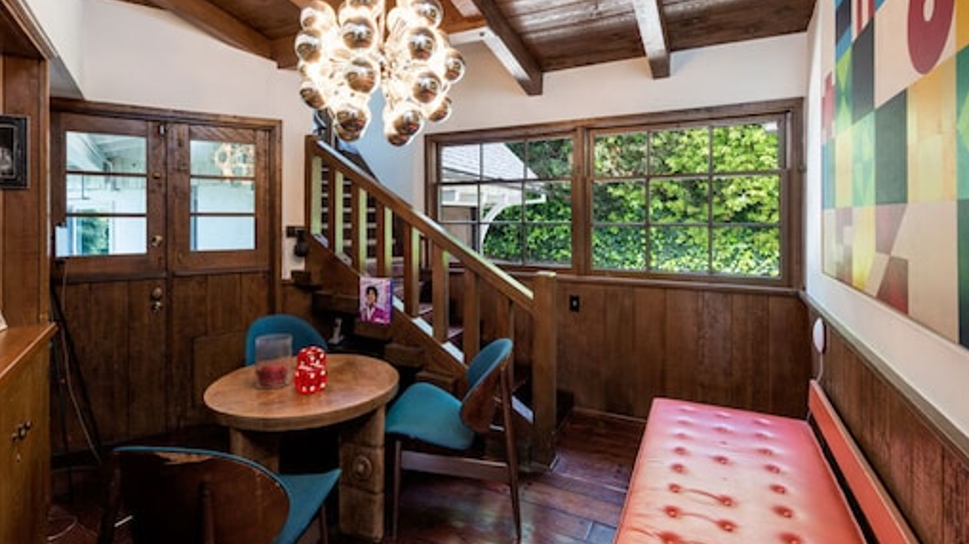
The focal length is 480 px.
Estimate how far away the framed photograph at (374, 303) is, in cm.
310.4
